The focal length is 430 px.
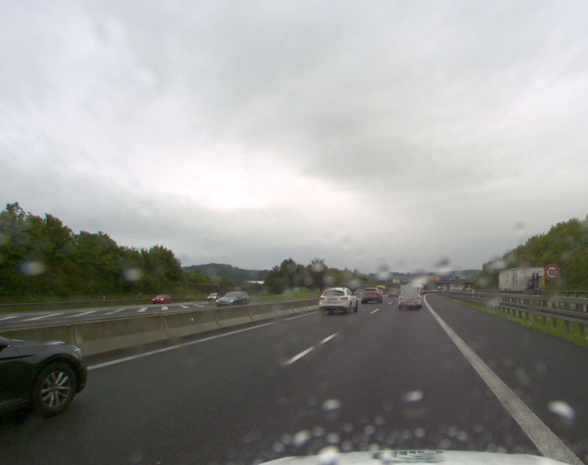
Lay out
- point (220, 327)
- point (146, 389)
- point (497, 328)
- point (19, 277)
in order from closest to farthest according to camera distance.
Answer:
1. point (146, 389)
2. point (497, 328)
3. point (220, 327)
4. point (19, 277)

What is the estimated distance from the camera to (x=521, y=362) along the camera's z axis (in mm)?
7631

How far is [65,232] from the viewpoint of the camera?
7070 centimetres

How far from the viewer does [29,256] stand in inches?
2404

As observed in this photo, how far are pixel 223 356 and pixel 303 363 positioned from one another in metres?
2.43

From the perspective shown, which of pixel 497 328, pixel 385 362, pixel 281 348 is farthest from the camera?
pixel 497 328

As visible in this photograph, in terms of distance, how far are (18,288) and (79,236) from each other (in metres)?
20.4

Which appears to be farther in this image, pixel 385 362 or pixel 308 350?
pixel 308 350

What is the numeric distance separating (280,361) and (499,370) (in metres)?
4.48

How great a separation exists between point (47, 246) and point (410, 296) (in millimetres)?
51228

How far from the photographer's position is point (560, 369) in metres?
6.76

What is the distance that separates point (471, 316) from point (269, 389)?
57.6ft

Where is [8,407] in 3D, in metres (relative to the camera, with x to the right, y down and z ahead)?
(-3.04, 1.95, 5.54)

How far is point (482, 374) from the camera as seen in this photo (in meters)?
6.74

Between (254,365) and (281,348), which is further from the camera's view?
(281,348)

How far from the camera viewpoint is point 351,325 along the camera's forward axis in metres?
17.7

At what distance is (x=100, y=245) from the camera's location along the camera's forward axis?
78890mm

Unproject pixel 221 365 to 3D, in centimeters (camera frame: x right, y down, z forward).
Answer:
(-140, 272, 934)

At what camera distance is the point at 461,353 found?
9122 mm

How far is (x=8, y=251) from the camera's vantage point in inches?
2280

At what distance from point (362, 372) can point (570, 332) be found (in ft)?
29.9

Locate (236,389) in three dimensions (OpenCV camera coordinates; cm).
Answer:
(-84, 242, 697)
